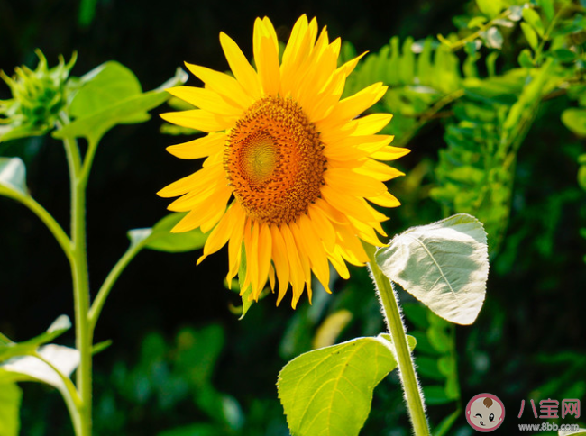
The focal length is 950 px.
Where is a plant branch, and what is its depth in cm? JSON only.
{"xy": [111, 283], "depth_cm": 65.7}
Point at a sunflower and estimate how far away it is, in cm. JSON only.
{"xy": [285, 161], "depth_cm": 49.6}
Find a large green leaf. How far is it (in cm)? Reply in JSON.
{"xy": [113, 103], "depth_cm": 65.7}
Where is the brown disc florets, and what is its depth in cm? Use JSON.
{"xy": [275, 161], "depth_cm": 50.2}
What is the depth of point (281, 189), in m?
0.50
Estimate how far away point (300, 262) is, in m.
0.50
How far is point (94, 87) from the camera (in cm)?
64.7
